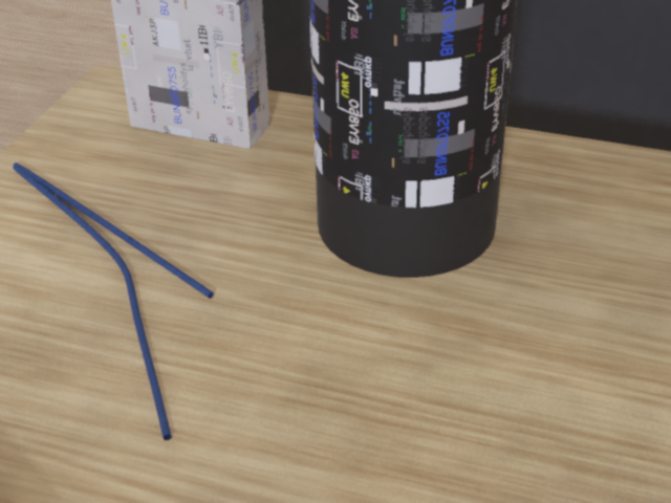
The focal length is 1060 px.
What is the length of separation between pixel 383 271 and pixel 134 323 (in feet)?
0.376

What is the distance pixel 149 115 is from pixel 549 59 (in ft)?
0.896

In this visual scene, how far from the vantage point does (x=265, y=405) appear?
1.403 feet

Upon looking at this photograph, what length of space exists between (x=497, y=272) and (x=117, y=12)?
241mm

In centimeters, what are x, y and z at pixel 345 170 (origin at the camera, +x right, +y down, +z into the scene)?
(0.4, -3.6, 46.8)

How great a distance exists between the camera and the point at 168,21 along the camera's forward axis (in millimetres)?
549

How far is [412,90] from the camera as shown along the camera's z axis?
16.94 inches

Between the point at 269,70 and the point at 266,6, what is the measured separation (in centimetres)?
5.0

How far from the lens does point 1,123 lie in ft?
7.185

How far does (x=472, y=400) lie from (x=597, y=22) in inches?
13.43

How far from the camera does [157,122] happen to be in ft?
1.940

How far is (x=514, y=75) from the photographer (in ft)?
2.348

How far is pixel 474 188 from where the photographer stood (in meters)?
0.471

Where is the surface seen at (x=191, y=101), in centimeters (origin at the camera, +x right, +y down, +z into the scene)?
(-7.8, -8.1, 57.4)

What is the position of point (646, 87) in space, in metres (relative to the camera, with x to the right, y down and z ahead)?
(0.203, -0.107, 0.690)

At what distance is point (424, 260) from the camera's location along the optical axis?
484 mm

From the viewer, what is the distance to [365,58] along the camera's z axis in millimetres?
427

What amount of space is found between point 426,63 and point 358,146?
0.051 m
